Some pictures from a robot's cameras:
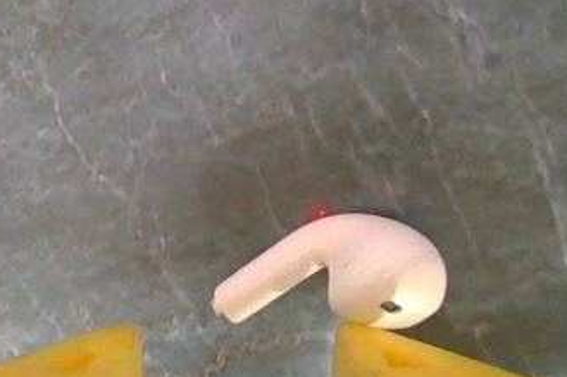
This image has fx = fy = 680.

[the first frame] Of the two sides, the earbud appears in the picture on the right.
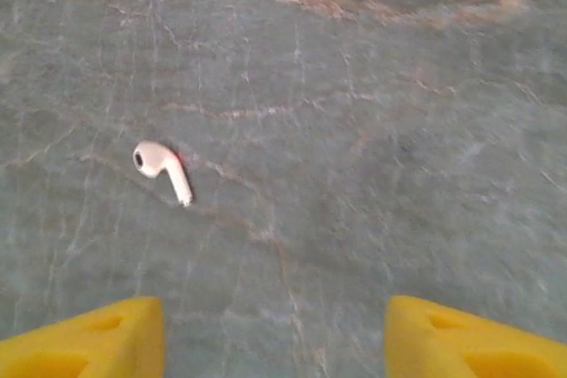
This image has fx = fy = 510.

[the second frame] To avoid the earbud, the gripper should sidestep right.
